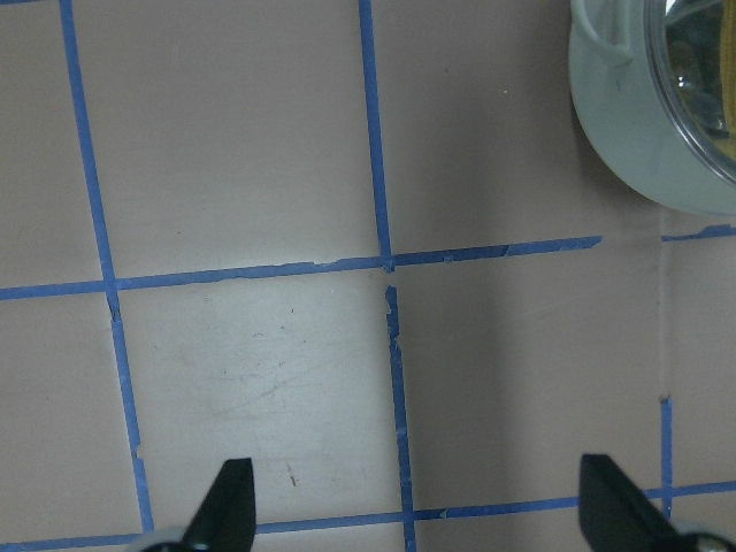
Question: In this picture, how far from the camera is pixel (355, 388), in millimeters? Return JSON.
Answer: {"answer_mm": 481}

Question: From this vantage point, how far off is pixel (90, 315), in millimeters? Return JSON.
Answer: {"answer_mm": 468}

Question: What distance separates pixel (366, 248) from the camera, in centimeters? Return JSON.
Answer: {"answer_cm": 46.1}

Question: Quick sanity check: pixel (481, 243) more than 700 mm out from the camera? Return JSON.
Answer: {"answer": false}

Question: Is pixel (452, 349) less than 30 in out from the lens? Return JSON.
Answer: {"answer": true}

